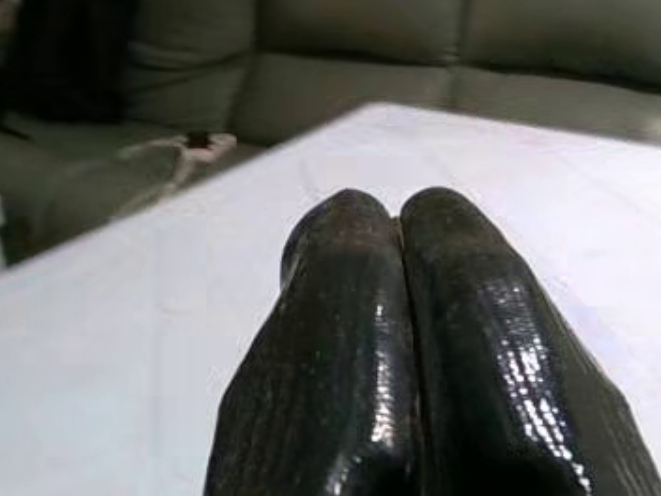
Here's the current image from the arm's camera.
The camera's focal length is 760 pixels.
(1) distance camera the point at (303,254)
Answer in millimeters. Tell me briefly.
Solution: The range from the camera to the point at (303,254) is 81 mm.
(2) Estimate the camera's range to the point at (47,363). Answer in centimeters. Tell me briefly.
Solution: Along the camera's viewing axis, the point at (47,363) is 33.8 cm out.
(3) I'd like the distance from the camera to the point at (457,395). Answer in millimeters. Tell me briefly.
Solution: The estimated depth of the point at (457,395) from the camera is 65 mm.
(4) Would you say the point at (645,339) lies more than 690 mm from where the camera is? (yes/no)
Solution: No.
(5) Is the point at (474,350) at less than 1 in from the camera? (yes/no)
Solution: No.
